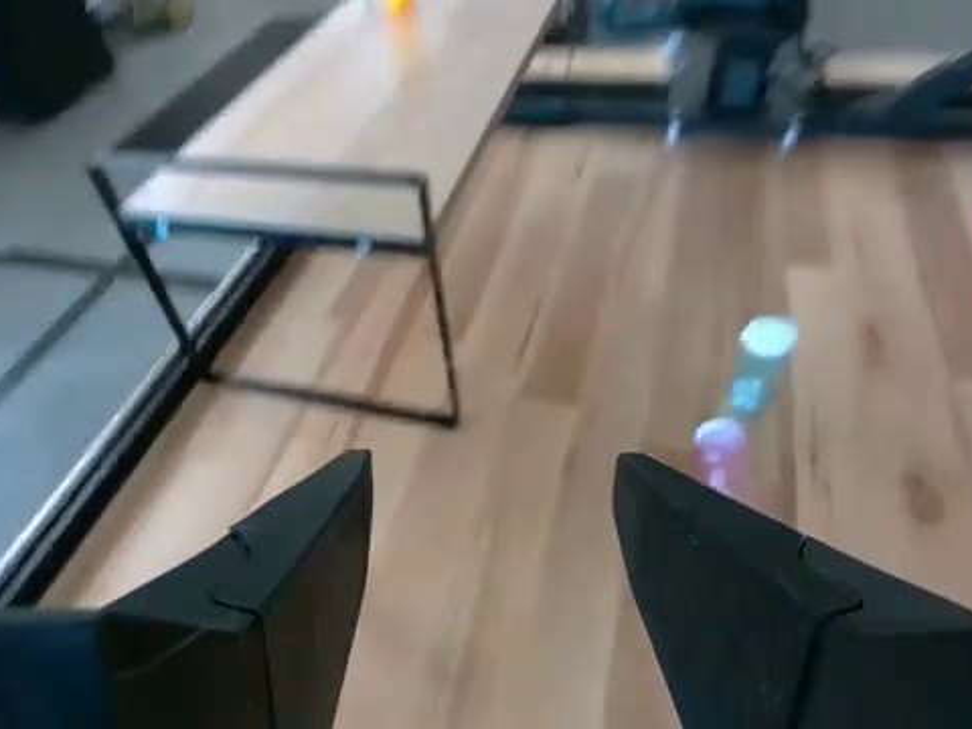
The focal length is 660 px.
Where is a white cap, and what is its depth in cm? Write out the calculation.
Location: (768, 337)
Edges: (740, 337), (796, 337)
Apparent span = 796 - 740 = 56 px
Physical span: about 3.0 cm
Depth = focal length * physical span / apparent span = 660 * 3.0 / 56 = 35.4 cm
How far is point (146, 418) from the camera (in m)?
0.454
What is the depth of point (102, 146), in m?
2.816
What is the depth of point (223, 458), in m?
0.437
